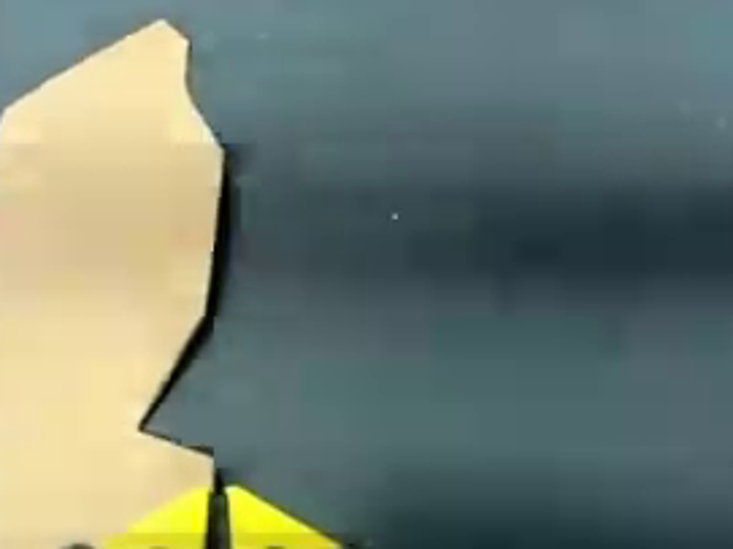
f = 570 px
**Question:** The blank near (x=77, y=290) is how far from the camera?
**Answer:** 0.232 metres.

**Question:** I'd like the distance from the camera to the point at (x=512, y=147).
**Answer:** 0.151 metres.

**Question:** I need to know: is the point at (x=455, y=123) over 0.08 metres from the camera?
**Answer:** Yes.

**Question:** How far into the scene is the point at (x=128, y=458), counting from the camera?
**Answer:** 0.194 metres.

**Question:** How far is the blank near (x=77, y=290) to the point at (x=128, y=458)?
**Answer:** 0.085 metres.

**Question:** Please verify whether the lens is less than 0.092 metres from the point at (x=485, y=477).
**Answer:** No.

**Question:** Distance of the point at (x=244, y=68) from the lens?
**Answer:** 0.211 metres.

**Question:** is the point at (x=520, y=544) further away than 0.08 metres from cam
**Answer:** Yes.

